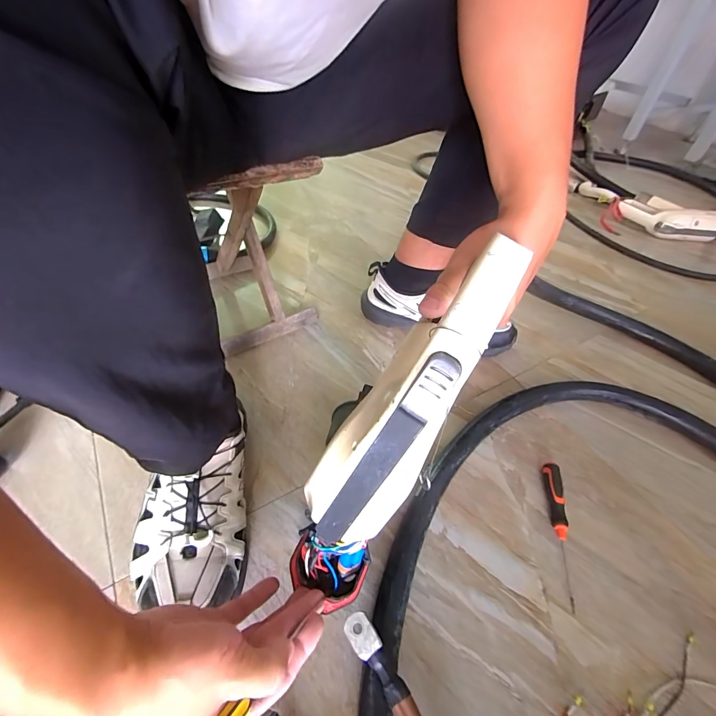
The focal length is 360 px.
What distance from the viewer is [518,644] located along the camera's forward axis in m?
0.365

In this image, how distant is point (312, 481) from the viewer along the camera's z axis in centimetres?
28.2

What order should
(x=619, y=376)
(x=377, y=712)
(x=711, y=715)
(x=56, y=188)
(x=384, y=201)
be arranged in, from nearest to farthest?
(x=56, y=188) → (x=377, y=712) → (x=711, y=715) → (x=619, y=376) → (x=384, y=201)

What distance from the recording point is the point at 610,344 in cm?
69.7

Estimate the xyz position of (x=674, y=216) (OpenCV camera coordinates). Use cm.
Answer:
(91.8, -41.2, 105.3)

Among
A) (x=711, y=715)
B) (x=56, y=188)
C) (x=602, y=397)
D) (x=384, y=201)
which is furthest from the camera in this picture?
(x=384, y=201)

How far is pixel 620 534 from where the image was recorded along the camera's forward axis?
446 millimetres

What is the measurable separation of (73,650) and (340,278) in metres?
0.684

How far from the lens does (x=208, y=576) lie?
13.16 inches

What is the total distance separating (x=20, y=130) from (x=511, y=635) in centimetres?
50.5

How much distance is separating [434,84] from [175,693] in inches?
20.76

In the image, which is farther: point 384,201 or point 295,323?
point 384,201

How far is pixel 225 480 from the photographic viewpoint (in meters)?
0.371

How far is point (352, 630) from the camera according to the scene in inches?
12.79

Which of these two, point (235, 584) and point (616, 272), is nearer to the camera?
point (235, 584)

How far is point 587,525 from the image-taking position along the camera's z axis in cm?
44.6

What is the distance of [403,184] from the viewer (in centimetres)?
118.0

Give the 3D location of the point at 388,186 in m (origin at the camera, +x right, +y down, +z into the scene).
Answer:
(0.099, -0.548, 1.162)

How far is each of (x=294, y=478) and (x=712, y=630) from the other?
0.481 m

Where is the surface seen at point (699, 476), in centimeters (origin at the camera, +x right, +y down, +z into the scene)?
(48.4, 16.7, 51.5)

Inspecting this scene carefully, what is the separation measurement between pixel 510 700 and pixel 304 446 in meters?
0.329

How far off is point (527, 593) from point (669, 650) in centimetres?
14.4

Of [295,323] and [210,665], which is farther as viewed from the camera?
[295,323]
